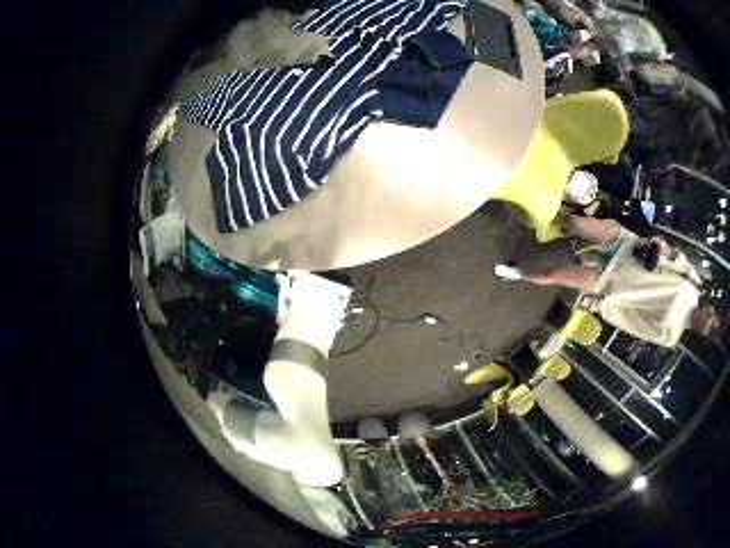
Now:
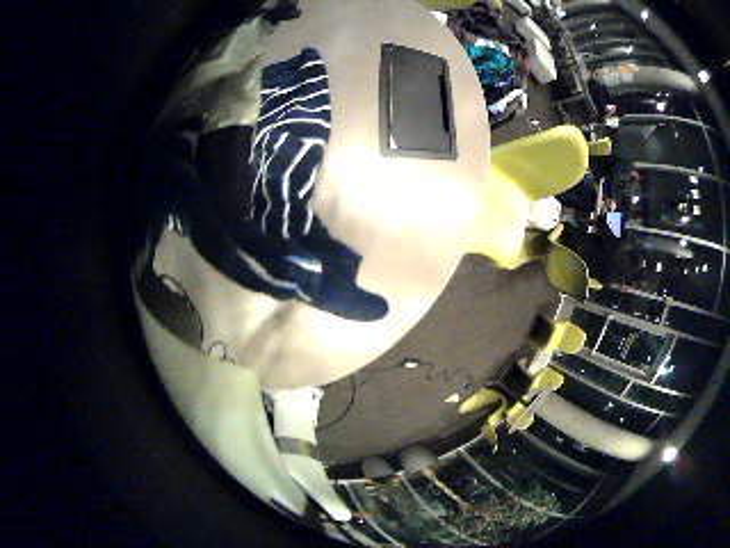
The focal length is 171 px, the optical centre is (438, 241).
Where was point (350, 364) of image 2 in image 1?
[404, 238]
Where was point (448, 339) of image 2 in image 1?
[470, 300]
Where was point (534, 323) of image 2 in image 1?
[554, 305]
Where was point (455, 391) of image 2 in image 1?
[465, 359]
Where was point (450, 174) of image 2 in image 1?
[516, 87]
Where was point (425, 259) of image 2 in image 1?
[494, 145]
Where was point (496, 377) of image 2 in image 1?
[506, 354]
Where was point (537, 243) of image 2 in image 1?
[571, 220]
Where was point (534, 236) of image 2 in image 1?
[570, 211]
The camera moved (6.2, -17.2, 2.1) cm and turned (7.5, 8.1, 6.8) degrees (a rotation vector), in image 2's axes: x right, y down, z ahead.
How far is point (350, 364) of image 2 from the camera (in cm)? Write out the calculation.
Same point in image 1: (404, 238)
Lens distortion: too large to triangulate
Depth by eye ≈ 23.3 cm
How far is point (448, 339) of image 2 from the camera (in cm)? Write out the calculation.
Same point in image 1: (470, 300)
Lens distortion: too large to triangulate
Depth by eye ≈ 138.5 cm
